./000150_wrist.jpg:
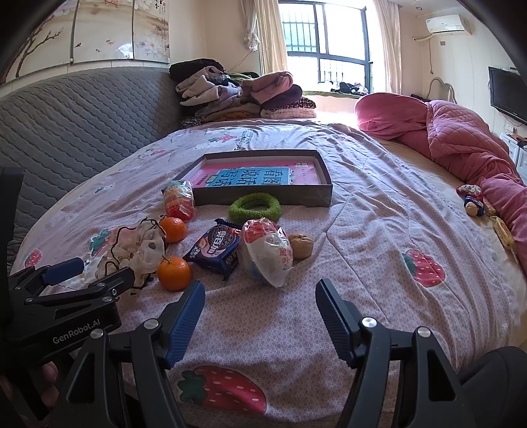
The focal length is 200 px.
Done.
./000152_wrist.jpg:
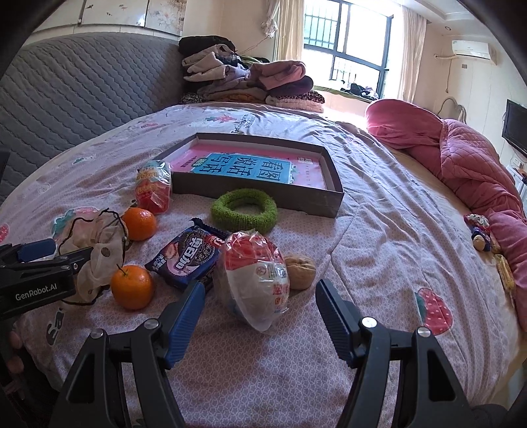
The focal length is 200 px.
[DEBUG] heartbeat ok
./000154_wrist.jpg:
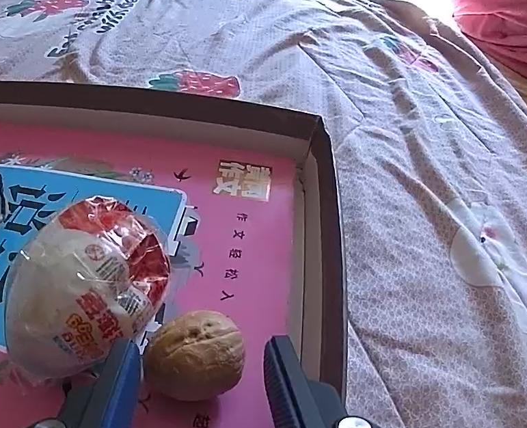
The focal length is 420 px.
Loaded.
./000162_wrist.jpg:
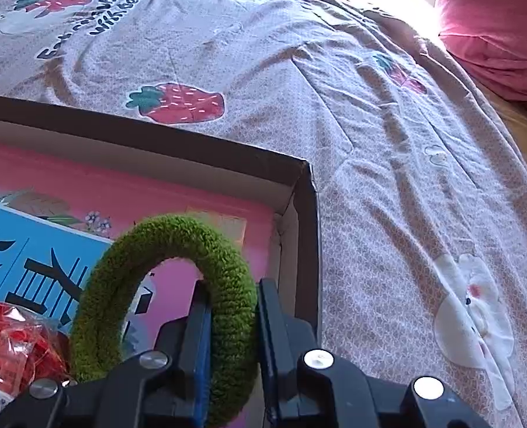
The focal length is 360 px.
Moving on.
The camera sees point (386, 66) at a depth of 37.4 cm.
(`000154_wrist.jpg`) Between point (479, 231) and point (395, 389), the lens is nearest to point (395, 389).
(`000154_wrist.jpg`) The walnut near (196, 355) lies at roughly 12.4 cm from the camera.
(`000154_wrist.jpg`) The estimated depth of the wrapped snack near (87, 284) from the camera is 11.4 cm.
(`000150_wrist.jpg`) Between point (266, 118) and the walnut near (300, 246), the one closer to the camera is the walnut near (300, 246).
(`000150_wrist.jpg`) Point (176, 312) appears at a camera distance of 8.2 cm.
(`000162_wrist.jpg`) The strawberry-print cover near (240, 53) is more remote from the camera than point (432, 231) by 11.8 cm.
